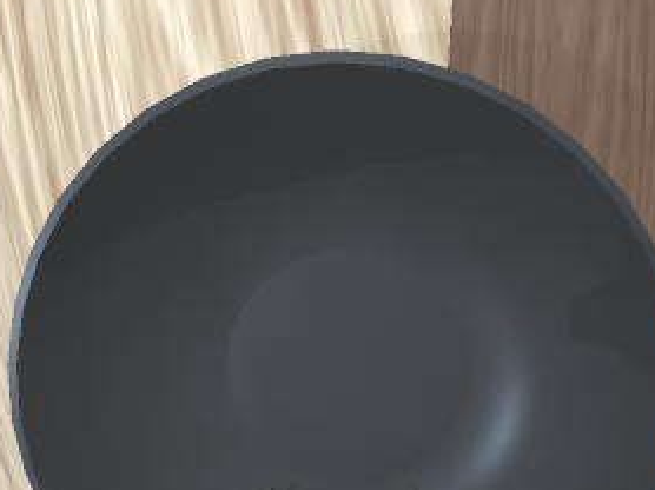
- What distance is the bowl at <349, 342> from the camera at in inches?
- 8.8 inches
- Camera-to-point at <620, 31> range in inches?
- 8.2 inches
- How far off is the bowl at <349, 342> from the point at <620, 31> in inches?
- 5.2 inches
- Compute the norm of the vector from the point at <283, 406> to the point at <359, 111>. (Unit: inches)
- 3.9 inches
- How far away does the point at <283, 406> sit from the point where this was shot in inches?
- 9.0 inches
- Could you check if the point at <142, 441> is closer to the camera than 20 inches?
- Yes
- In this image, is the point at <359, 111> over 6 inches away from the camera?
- Yes
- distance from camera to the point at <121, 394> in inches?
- 8.4 inches
